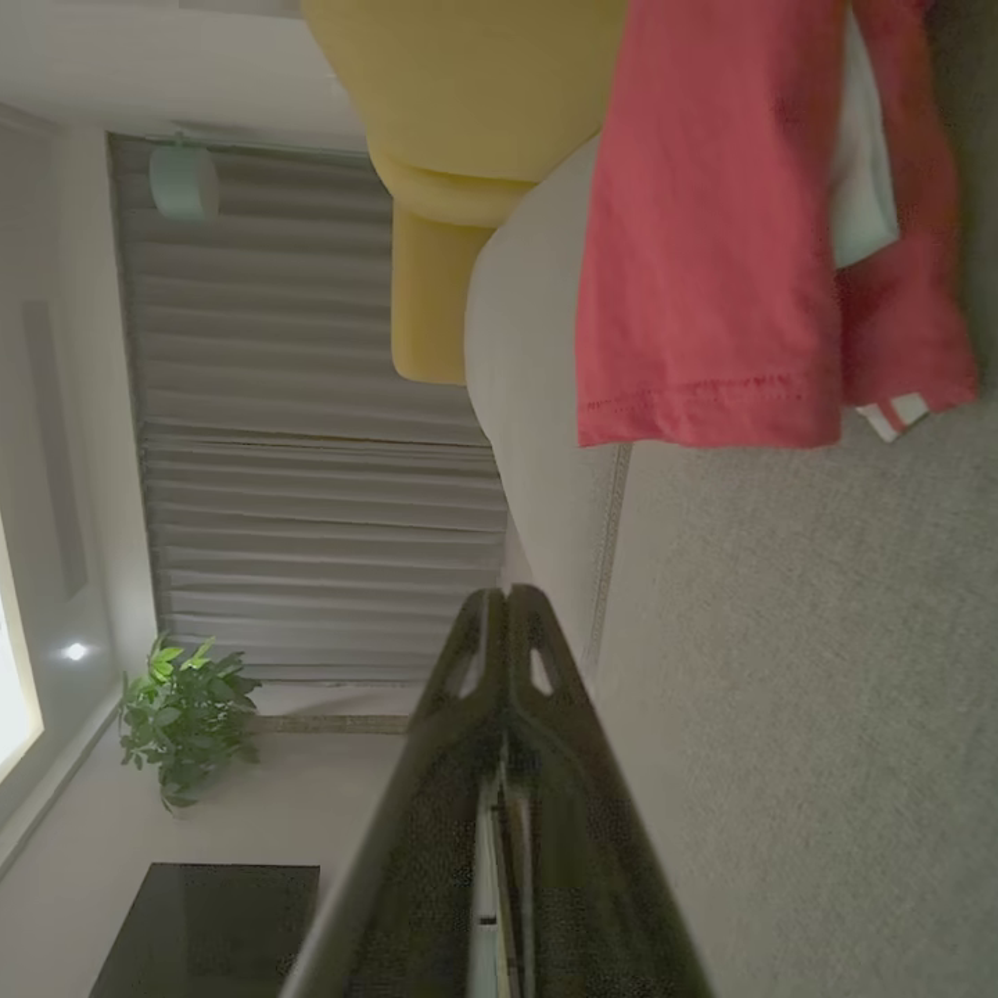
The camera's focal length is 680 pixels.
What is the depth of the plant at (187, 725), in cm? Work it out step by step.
Physical size ≈ 74.0 cm
Endpoints: (185, 806), (190, 656)
Size in the image = √((190 − 185)² + (806 − 656)²) = 150 px
Depth = focal length × physical size ÷ size in the image = 680 × 74.0 ÷ 150 = 335.5 cm
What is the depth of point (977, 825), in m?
0.140
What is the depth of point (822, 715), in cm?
18.9
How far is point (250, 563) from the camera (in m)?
4.038
